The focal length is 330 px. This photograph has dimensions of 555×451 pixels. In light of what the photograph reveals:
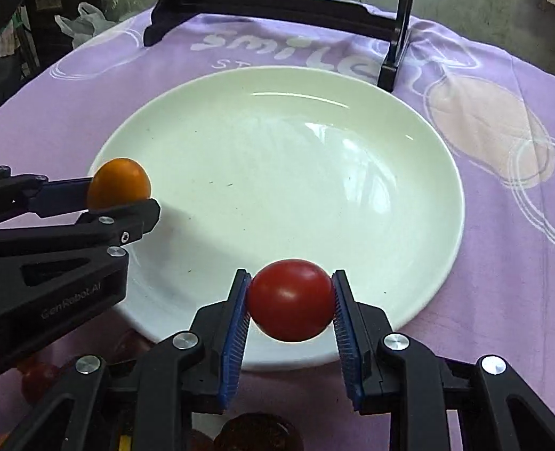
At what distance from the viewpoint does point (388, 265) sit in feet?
0.616

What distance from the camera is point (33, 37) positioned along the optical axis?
1.221 metres

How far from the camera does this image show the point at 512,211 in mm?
213

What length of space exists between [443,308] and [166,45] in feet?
1.468

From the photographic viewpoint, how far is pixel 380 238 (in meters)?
0.201

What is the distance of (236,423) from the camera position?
133 mm

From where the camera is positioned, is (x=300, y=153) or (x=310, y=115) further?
(x=310, y=115)

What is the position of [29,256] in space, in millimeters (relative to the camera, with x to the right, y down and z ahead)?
(-75, 11, 79)

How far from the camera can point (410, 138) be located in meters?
0.230

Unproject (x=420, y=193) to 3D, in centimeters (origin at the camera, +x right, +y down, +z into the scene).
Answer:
(9.8, -2.1, 21.0)

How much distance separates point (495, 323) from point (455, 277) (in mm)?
43

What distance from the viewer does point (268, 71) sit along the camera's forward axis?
0.908ft

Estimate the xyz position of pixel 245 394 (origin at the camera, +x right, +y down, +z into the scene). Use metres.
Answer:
(-0.017, 0.089, 0.157)

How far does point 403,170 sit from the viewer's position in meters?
0.226

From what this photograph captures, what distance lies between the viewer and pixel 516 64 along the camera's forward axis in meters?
0.332

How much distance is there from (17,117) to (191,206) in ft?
0.996

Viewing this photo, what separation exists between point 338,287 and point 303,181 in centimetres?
13.7

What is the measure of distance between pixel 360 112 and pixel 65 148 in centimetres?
27.8

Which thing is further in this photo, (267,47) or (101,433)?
(267,47)

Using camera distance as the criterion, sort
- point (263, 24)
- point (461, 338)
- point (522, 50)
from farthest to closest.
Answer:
point (522, 50) → point (263, 24) → point (461, 338)

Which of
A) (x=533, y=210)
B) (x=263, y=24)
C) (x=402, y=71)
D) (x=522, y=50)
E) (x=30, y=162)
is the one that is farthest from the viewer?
(x=522, y=50)

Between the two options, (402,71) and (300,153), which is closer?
(300,153)

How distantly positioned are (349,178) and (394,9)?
0.876m
